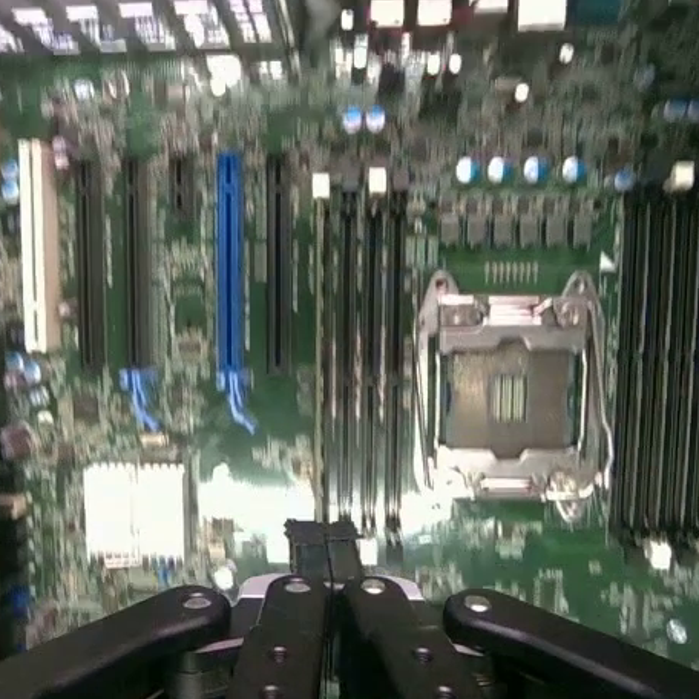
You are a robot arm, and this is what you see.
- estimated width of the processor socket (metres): 0.076
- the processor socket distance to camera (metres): 0.251
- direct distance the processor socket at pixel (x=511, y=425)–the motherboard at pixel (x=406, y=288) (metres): 0.072
